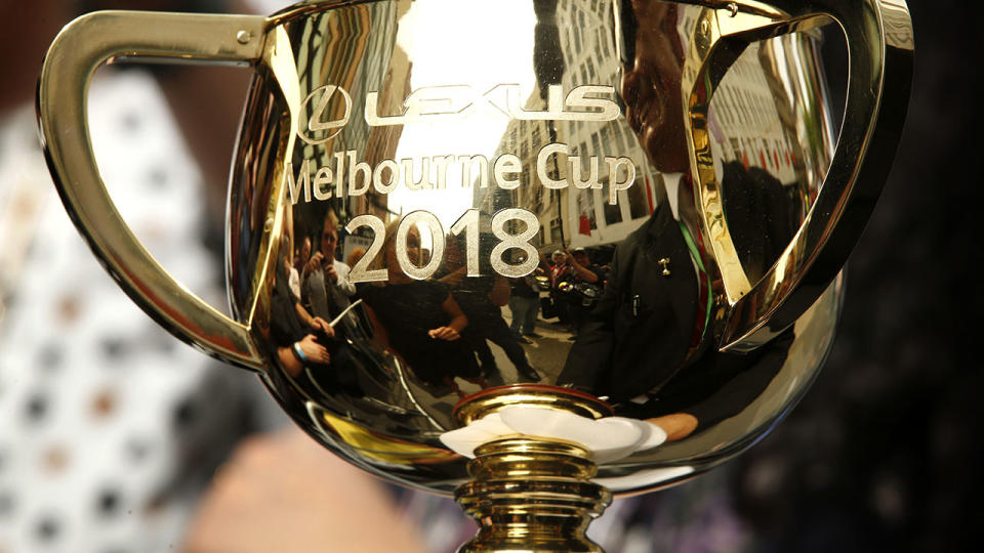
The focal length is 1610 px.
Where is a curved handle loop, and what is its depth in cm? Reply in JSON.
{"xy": [84, 171], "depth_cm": 55.7}
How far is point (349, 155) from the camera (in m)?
0.530
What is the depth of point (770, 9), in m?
0.537
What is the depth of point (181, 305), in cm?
57.1
